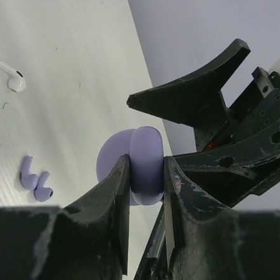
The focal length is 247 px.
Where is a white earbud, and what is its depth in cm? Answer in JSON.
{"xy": [14, 76], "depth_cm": 23.5}
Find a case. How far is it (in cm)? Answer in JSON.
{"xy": [146, 163], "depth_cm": 13.5}
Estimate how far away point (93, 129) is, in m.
0.37
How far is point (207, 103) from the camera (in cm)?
25.0
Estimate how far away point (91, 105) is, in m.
0.37
